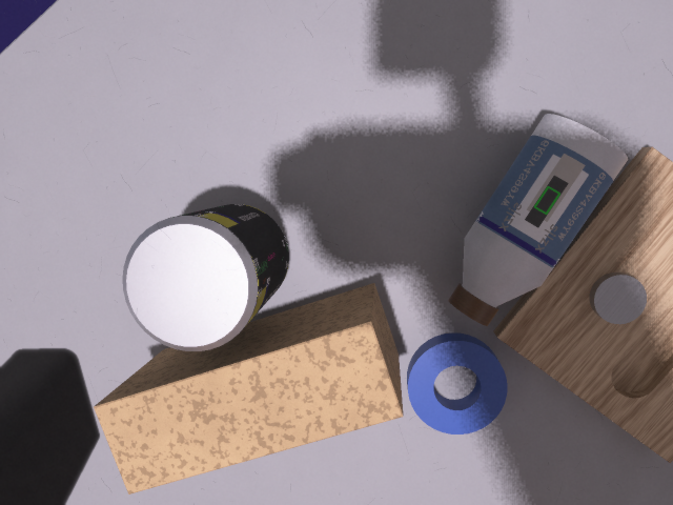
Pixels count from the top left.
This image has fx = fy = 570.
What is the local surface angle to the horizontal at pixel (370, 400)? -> 0°
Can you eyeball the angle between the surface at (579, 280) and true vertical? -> 90°
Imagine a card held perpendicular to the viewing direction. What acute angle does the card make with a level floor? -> 10°
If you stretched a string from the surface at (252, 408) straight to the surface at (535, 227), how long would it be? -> 19.2 cm
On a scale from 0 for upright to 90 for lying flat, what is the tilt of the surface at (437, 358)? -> 90°
